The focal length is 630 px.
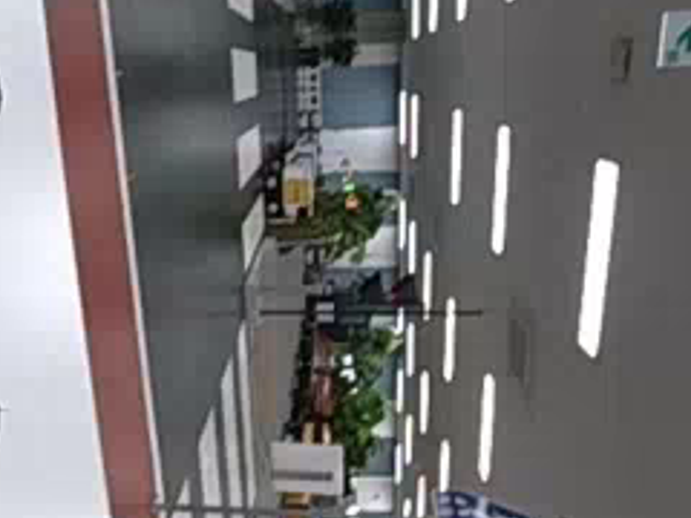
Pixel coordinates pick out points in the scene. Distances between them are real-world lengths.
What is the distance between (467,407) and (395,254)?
7407 millimetres

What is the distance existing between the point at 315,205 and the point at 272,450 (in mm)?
3894

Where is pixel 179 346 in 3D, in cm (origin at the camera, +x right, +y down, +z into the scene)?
(-111.9, 59.3, 408.2)

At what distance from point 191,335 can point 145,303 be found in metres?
1.085

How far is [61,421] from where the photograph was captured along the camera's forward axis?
52.7 centimetres

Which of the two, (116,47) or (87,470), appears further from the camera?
(116,47)

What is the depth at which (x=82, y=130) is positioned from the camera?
8.228 ft

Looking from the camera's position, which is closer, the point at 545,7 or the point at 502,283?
the point at 545,7

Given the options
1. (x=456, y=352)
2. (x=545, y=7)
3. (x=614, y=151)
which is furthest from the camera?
(x=456, y=352)

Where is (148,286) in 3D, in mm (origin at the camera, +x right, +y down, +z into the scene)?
(-1121, 156, 3413)

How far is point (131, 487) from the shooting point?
303.9 centimetres

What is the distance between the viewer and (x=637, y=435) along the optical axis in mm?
3788

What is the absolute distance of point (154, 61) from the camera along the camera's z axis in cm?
358.8

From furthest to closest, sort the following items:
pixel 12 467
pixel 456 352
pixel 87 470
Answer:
pixel 456 352
pixel 87 470
pixel 12 467

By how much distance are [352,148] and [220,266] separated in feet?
32.033

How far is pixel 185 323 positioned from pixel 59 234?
12.753 feet

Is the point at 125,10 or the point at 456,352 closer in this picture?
the point at 125,10

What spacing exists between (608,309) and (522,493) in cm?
264.2

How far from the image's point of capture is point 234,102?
6587mm

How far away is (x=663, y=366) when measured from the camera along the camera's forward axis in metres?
3.493

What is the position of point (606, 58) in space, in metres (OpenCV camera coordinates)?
(1.559, -1.223, 4.098)

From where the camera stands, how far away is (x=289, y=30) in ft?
43.121

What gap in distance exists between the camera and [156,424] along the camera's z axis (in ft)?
11.568
